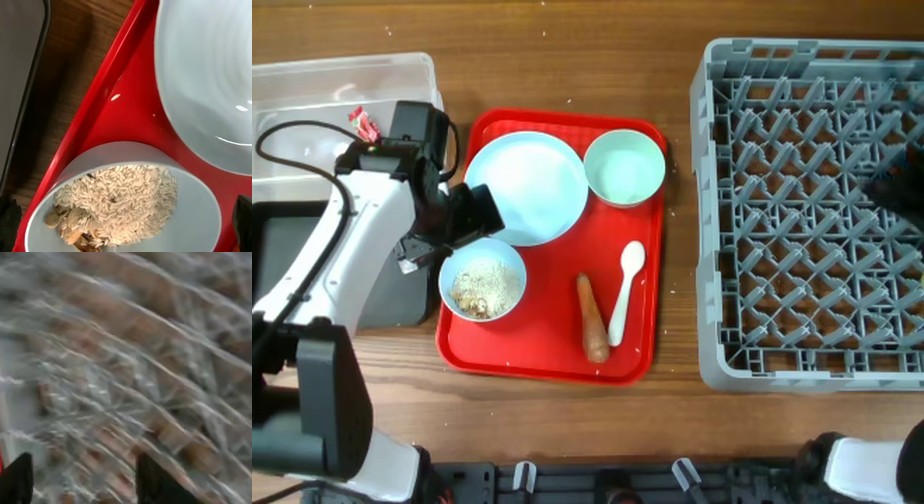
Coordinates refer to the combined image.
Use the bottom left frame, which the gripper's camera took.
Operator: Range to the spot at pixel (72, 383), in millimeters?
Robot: The camera is 284 mm from the spot at pixel (72, 383).
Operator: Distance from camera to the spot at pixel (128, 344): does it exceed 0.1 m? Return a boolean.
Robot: True
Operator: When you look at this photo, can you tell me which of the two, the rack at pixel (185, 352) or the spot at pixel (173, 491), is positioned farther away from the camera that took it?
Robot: The farther one is the rack at pixel (185, 352).
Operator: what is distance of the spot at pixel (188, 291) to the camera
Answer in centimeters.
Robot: About 24.4 cm.
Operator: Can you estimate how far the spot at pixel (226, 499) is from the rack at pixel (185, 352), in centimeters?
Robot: My estimate is 14.4 cm.
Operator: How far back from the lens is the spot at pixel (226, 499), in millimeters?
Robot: Close to 252 mm.
